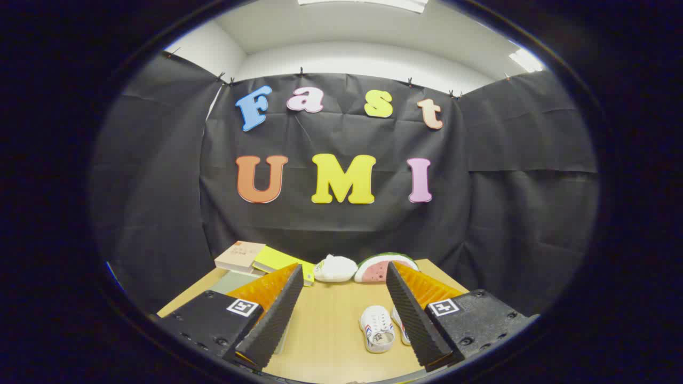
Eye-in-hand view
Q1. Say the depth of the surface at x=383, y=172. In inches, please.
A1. approximately 35.9 inches

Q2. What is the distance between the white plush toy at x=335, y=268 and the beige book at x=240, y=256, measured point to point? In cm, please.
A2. approximately 39.4 centimeters

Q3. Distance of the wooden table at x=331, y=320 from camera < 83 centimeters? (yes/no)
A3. yes

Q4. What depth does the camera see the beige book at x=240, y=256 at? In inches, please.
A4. approximately 21.8 inches

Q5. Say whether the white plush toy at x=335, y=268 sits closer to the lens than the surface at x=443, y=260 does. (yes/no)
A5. yes

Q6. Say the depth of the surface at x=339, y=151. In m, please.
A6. approximately 0.880 meters

